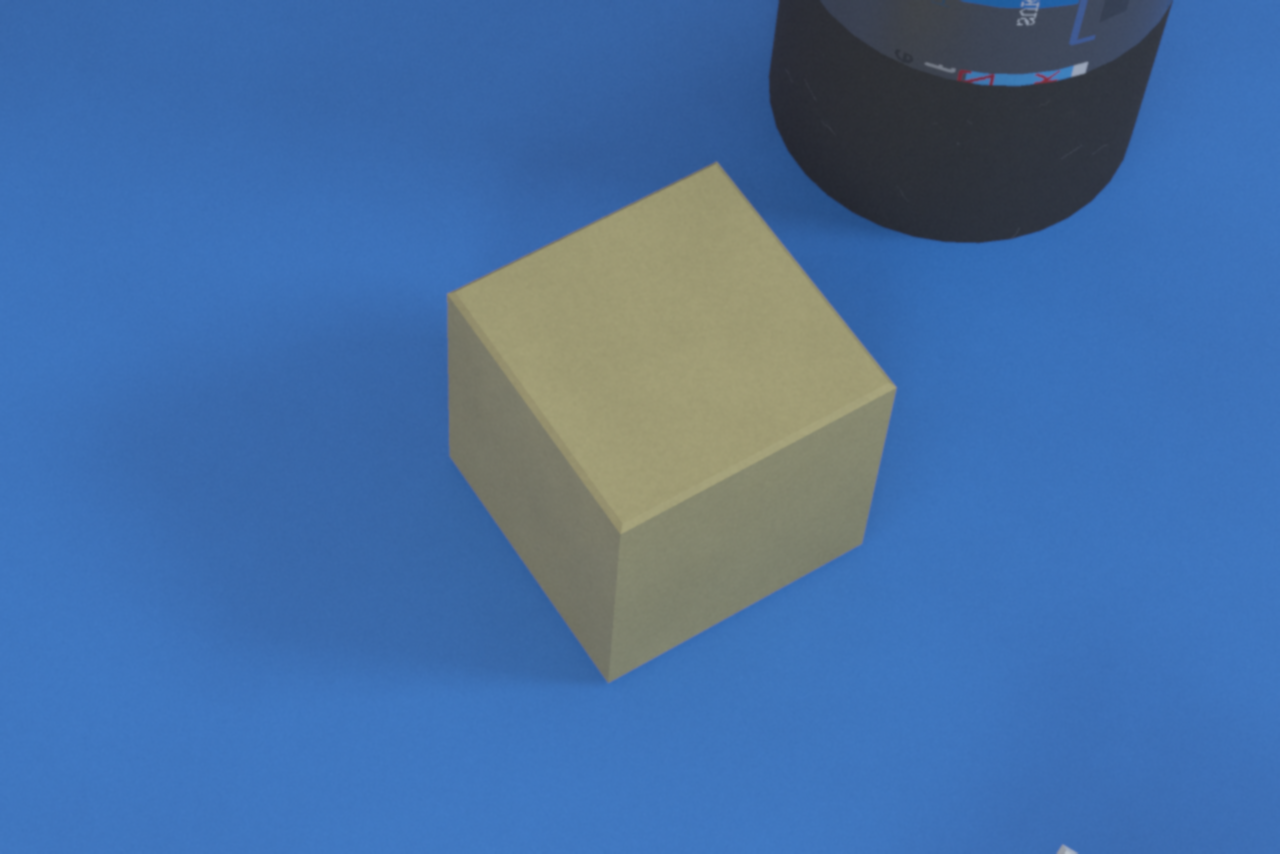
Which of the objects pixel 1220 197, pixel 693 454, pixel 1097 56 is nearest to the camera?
pixel 693 454

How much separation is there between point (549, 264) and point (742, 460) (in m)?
0.040

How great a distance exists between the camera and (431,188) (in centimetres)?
47.3

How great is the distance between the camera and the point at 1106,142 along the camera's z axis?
463 millimetres

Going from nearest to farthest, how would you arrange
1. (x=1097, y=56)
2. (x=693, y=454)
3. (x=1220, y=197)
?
(x=693, y=454) → (x=1097, y=56) → (x=1220, y=197)

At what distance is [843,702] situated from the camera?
428 mm

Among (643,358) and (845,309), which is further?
(845,309)

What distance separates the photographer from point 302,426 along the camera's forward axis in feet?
1.471

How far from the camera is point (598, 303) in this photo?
0.409 metres

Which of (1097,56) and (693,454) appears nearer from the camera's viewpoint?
(693,454)

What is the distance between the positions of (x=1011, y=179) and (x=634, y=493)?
0.099 metres

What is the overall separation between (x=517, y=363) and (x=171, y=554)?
67mm

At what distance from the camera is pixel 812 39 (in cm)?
45.3

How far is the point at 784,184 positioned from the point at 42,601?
13.5cm

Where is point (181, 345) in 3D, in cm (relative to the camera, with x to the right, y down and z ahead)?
(-7.0, -1.2, 45.5)

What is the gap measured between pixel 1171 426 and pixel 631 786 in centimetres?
10.3

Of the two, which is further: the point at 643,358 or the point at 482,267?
the point at 482,267

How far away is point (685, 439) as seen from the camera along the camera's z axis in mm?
398

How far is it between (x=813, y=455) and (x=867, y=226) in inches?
3.00

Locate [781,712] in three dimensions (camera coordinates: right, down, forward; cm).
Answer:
(2.0, 4.1, 42.7)

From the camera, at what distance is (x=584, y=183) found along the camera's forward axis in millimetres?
475

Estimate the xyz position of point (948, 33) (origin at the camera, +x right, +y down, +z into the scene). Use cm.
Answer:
(4.4, -5.7, 43.0)

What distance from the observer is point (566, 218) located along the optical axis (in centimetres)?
47.1
